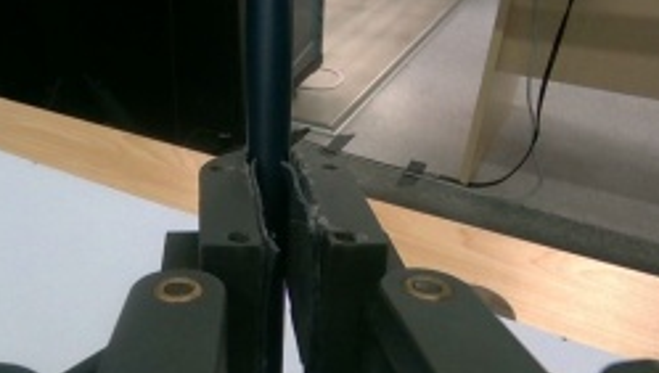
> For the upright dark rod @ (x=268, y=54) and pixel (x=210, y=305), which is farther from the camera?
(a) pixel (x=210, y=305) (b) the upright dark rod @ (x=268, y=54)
(b)
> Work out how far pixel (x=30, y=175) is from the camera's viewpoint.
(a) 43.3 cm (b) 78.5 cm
(a)
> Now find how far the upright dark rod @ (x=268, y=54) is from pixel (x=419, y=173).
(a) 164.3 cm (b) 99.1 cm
(a)
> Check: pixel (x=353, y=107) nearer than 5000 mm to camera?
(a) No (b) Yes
(b)
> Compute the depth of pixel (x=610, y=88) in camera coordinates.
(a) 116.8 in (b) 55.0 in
(b)
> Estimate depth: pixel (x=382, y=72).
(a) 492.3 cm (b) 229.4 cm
(b)
